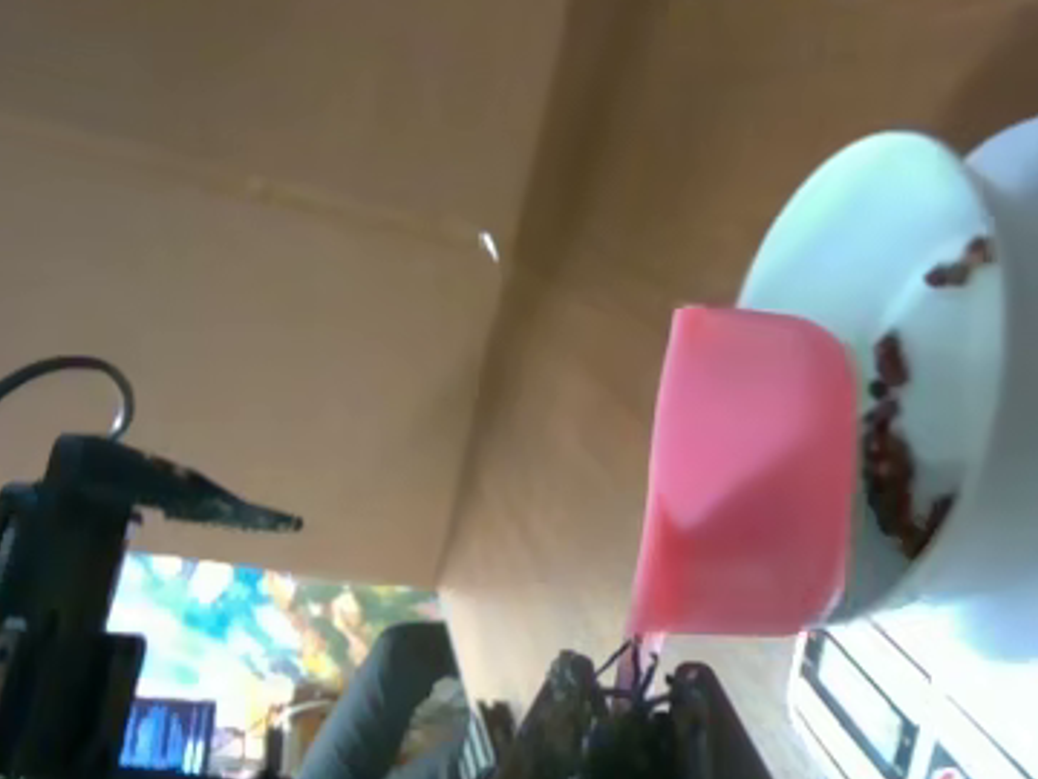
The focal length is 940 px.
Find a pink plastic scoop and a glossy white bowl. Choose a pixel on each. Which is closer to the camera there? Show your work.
Pink plastic scoop: at (753, 457), depth ≈ 11.1 cm
Glossy white bowl: at (1010, 414), depth ≈ 17.7 cm
Depths: 11.1 < 17.7
Closer to the camera: pink plastic scoop
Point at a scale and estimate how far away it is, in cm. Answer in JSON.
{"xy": [1036, 716], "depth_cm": 22.9}
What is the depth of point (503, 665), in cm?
74.8
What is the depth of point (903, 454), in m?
0.262
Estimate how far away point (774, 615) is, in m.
0.112
